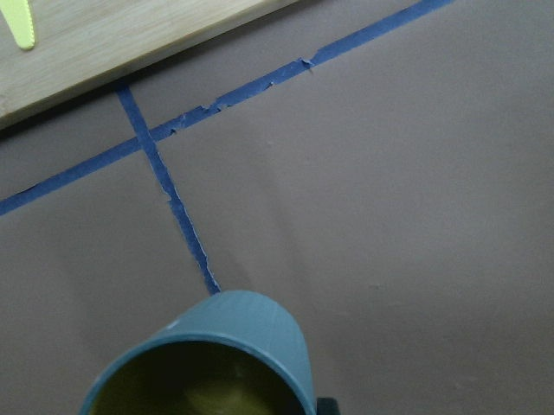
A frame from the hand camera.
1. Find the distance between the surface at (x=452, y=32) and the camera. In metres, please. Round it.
approx. 0.28 m
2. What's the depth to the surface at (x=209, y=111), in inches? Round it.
approx. 11 in
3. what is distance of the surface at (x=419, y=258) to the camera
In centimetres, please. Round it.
approx. 28 cm
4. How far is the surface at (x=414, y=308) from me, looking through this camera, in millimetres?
approx. 286 mm
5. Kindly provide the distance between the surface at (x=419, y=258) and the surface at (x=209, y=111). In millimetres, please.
approx. 183 mm
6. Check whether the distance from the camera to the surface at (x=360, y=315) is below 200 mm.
no
